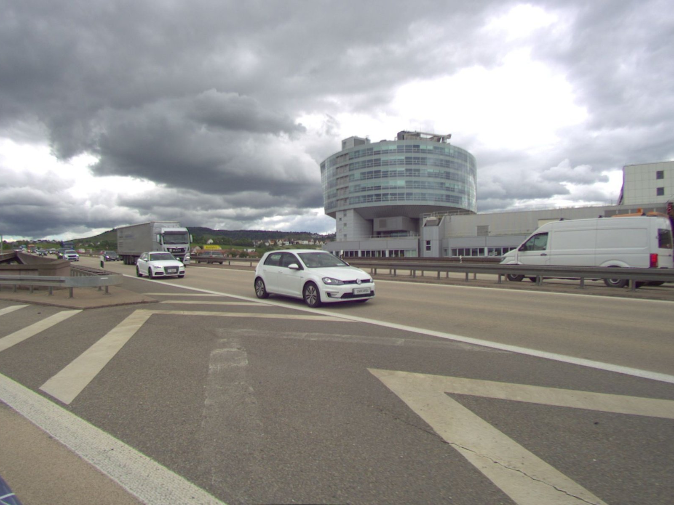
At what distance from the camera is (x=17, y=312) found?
1160 cm

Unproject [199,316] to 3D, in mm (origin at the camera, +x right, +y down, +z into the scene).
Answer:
(-3376, 1533, 10070)

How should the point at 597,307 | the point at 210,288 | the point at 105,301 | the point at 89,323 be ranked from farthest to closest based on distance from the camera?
1. the point at 210,288
2. the point at 105,301
3. the point at 597,307
4. the point at 89,323

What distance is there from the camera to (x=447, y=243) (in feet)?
253

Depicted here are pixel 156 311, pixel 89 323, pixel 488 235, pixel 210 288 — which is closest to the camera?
pixel 89 323

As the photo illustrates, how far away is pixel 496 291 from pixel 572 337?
738 centimetres

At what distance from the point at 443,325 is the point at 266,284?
5581 millimetres

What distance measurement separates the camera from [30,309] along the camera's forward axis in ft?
39.5

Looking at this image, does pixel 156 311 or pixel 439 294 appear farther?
pixel 439 294

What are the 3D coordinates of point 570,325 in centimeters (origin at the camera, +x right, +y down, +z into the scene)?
(424, 130, 805)

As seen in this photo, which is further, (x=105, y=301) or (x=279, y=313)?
(x=105, y=301)

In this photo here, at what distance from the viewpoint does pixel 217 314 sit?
10.1 metres

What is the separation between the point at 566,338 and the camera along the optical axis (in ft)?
23.1

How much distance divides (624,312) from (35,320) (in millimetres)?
13659

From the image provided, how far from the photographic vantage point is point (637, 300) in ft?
38.1

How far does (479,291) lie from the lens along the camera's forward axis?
579 inches

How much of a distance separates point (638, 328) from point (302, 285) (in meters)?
6.97

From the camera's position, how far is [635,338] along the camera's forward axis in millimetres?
6857

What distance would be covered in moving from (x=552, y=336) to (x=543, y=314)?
2381 mm

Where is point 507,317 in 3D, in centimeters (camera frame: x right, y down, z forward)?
(358, 133, 918)

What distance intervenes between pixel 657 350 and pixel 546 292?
7.51 metres

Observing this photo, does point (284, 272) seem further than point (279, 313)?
Yes

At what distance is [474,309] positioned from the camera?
1040 centimetres
